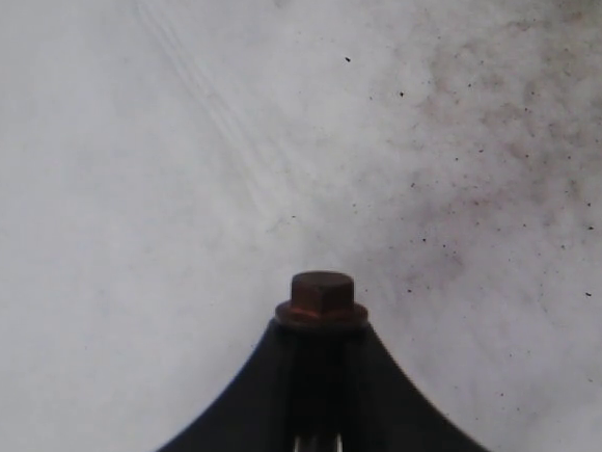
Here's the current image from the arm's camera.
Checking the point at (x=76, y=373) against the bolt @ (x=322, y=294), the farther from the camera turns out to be the point at (x=76, y=373).
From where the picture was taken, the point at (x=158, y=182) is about 26.0 centimeters away.
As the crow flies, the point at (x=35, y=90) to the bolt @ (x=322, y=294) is 24.6 centimeters.
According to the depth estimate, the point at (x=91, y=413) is 24.2 centimeters from the camera.
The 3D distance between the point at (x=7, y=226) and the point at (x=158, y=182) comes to 8.1 centimeters.
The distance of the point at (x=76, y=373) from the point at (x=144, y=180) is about 9.7 centimeters.
